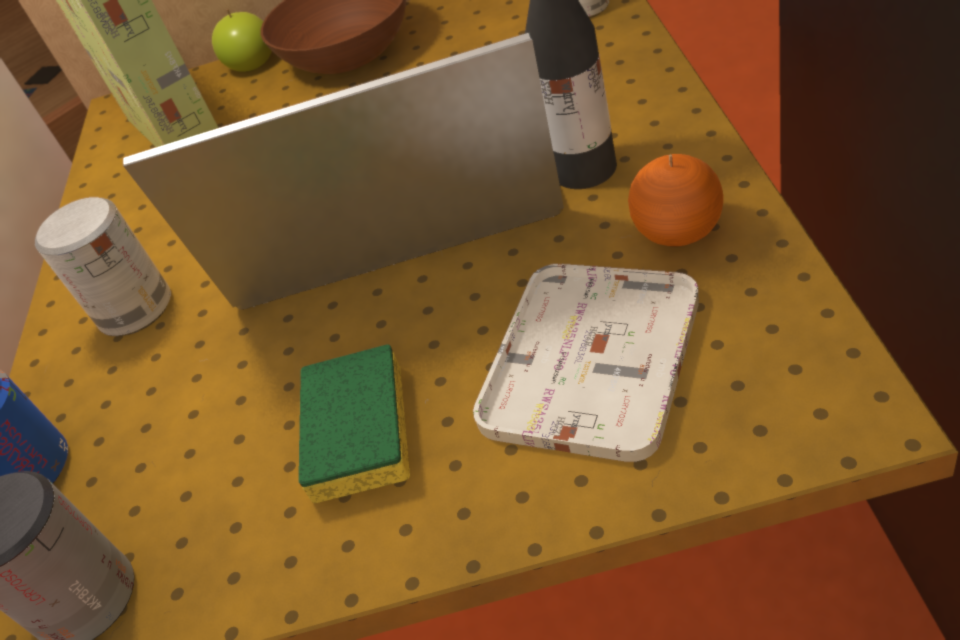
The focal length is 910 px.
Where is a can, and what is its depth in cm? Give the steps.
Pixel: (103, 266)
Edge pixels: (61, 208), (148, 324)
Apparent size = sqrt((148 - 61)**2 + (324 - 208)**2) = 145 px
Physical size ~ 12.5 cm
Depth = focal length * physical size / apparent size = 910 * 12.5 / 145 = 78.4 cm
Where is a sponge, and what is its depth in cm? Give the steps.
Pixel: (352, 425)
Edge pixels: (299, 428), (404, 418)
Apparent size = sqrt((404 - 299)**2 + (428 - 418)**2) = 105 px
Physical size ~ 7.8 cm
Depth = focal length * physical size / apparent size = 910 * 7.8 / 105 = 67.6 cm
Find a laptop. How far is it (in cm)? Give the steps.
Pixel: (361, 175)
Edge pixels: (178, 236), (547, 122)
Apparent size = sqrt((547 - 178)**2 + (236 - 122)**2) = 386 px
Physical size ~ 30.8 cm
Depth = focal length * physical size / apparent size = 910 * 30.8 / 386 = 72.6 cm
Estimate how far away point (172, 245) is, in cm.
92.2
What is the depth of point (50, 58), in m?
2.102
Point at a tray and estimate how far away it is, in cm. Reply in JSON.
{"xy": [590, 361], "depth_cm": 67.9}
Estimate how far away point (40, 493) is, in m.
0.569
